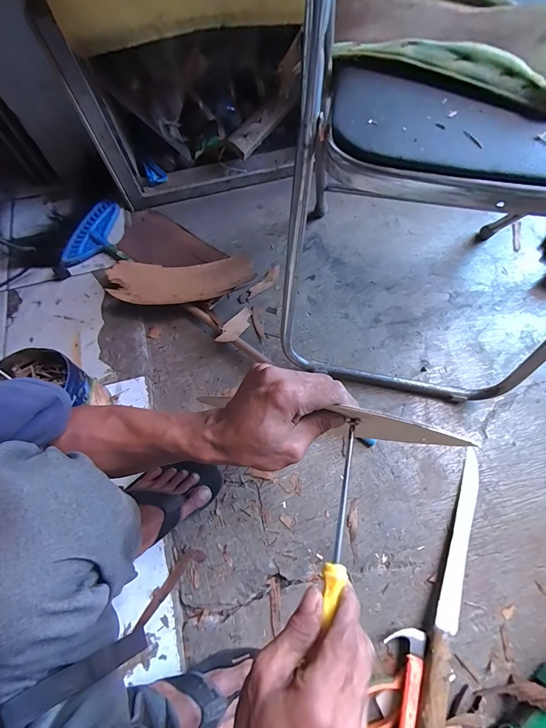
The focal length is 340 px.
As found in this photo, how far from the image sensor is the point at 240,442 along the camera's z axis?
0.924 ft

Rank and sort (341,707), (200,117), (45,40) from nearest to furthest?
(341,707) → (45,40) → (200,117)

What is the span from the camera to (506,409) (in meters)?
0.66

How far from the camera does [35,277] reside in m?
0.78

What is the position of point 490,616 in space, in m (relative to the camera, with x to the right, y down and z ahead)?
(0.345, 0.399, 0.535)

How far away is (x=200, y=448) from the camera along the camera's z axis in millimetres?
298

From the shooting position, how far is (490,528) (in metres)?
0.58

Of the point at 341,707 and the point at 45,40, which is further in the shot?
the point at 45,40

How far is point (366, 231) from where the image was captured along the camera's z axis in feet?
2.71

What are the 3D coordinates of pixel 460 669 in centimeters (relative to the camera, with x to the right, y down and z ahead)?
(28.7, 46.9, 51.8)

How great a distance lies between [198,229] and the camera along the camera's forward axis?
2.802ft

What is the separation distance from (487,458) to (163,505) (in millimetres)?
587

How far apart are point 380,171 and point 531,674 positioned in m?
0.73

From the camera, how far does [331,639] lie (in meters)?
0.24

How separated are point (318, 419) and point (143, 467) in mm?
189

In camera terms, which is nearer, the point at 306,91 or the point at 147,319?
the point at 306,91

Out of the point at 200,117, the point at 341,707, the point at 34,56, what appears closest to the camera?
the point at 341,707

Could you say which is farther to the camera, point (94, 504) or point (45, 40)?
point (45, 40)

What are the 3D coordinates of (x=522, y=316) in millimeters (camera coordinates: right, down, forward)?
(546, -103, 738)

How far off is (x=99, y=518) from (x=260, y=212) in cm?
81.8

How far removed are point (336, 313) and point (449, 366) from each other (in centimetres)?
26.1

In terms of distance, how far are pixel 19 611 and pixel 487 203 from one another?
0.49 meters

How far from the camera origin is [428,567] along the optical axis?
562 millimetres
